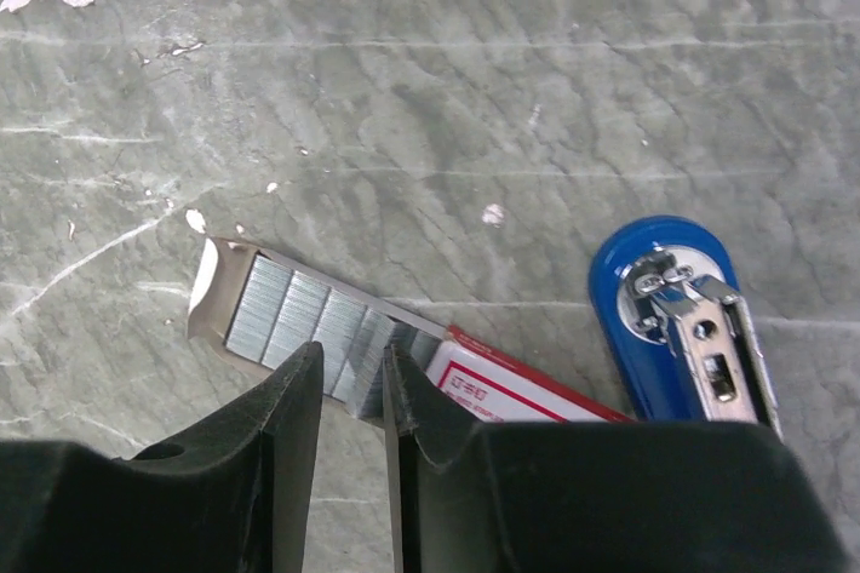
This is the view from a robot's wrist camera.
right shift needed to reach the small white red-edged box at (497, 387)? yes
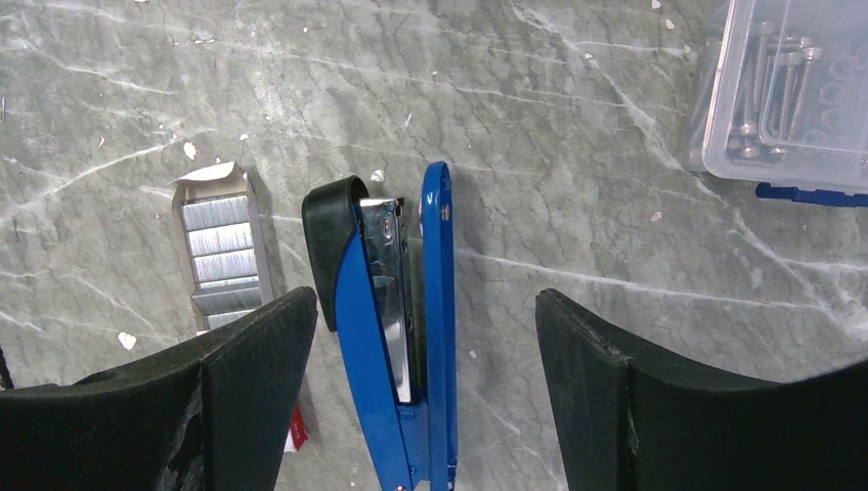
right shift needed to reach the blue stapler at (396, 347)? no
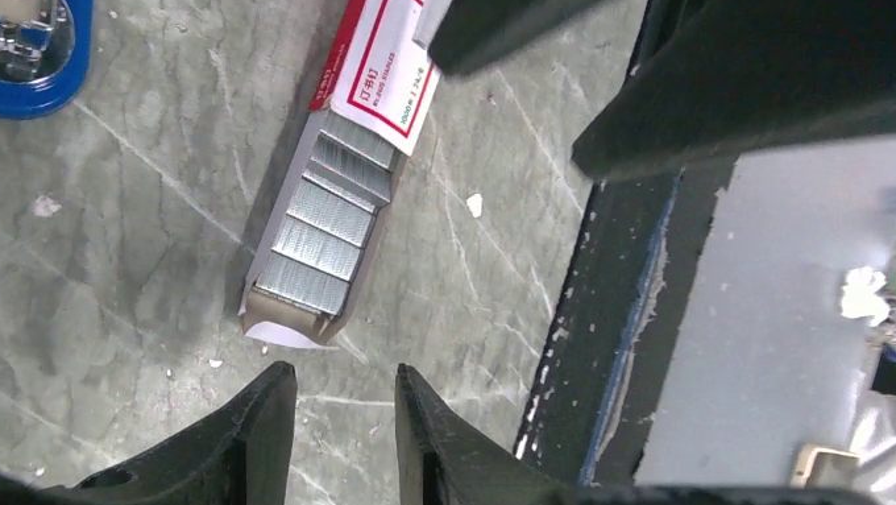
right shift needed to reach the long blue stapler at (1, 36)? no
